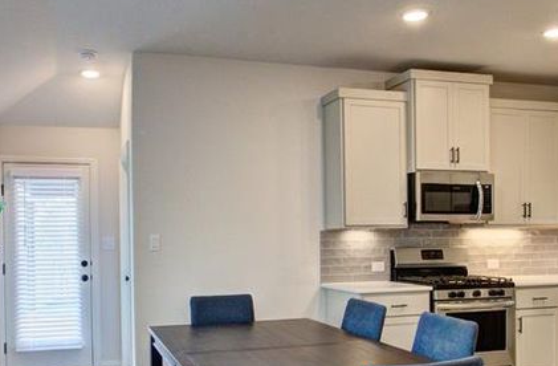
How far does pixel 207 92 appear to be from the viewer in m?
4.14

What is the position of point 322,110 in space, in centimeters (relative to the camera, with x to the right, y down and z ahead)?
(33, -55, 448)

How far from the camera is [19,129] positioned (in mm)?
5092

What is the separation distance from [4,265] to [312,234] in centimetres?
290

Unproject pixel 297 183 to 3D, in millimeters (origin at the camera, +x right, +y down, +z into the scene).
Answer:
(129, 23, 4320)

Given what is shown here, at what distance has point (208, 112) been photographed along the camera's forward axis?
4.12 metres

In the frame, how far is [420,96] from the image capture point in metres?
4.40

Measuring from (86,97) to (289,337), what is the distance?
3162 mm

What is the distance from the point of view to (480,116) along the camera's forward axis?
458 cm

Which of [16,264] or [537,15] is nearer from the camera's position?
[537,15]

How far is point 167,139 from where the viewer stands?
3.97 metres

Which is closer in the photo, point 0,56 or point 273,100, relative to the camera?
point 0,56

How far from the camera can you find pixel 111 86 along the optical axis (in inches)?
184

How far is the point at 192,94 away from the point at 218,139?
1.23 feet

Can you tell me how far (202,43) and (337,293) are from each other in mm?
2079

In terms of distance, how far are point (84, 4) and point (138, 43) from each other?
0.65 meters

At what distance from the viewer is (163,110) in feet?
13.1

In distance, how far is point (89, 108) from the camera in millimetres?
4982

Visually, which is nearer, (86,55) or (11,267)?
(86,55)

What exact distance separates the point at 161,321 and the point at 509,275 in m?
3.16

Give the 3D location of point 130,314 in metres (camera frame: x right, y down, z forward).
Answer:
(-1.17, 1.04, 4.07)
